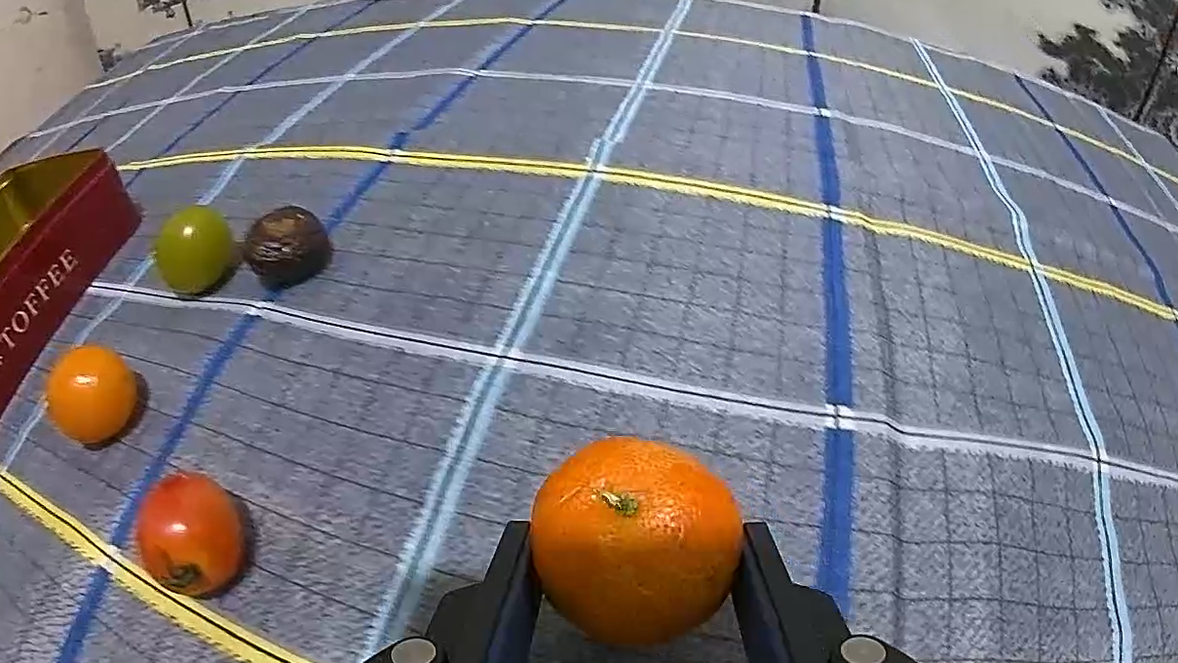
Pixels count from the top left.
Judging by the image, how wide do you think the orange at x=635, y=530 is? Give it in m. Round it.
Best guess: 0.04 m.
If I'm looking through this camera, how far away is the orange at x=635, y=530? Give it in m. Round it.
Somewhere near 0.10 m.
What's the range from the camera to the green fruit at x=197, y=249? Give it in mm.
It's about 186 mm away.
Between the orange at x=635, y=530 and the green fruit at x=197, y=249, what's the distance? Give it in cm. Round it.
Estimated: 21 cm.
